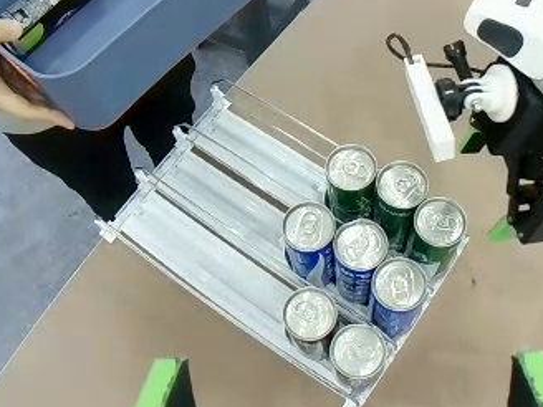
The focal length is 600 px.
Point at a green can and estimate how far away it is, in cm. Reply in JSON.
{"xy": [353, 164], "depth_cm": 59.4}
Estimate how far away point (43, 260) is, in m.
1.603
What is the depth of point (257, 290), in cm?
67.5
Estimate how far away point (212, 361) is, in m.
0.643
